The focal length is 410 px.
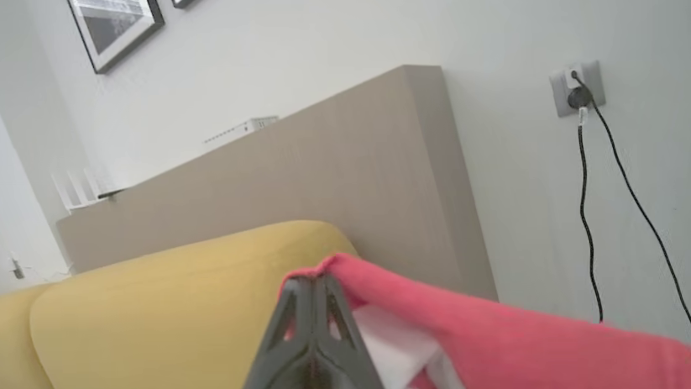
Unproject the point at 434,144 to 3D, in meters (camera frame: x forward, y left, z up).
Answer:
(0.871, -0.178, 0.097)

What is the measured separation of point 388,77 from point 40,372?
142.1 cm

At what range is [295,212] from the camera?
97.3 centimetres

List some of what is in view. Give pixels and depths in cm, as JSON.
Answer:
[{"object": "yellow backrest", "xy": [175, 311], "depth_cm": 77.2}]

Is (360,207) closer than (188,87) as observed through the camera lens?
Yes

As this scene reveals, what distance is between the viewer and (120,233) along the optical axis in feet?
4.358

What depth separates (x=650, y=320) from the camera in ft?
3.106

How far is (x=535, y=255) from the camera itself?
1021 millimetres

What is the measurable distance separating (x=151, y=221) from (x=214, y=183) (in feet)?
1.060

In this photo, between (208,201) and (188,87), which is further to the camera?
(188,87)

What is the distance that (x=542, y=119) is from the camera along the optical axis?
3.174 ft

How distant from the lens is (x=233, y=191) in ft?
3.453

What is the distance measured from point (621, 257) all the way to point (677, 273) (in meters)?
0.110

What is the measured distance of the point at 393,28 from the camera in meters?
1.062

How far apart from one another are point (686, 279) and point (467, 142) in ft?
1.813

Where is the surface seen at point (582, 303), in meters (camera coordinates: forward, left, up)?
(0.998, -0.567, -0.262)

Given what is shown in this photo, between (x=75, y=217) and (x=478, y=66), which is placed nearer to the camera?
(x=478, y=66)

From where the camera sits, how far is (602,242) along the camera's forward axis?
3.166ft
